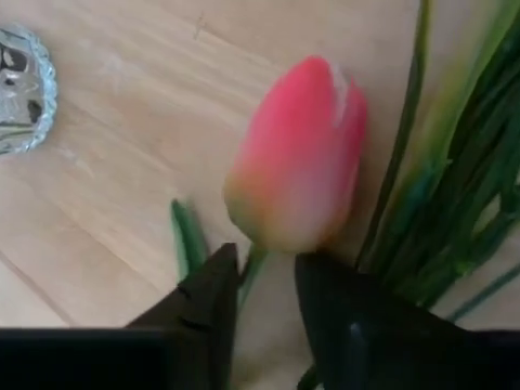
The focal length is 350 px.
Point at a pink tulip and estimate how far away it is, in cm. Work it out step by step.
Location: (300, 157)
Opposite edges: (266, 246), (334, 86)
Apparent span = √((334 - 266)² + (246 - 86)²) = 174 px
Real span ≈ 4.0 cm
Depth = focal length · real span / apparent span = 350 · 4.0 / 174 = 8.0 cm
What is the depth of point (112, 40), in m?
0.125
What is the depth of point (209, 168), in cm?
11.5
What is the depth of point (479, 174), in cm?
7.4
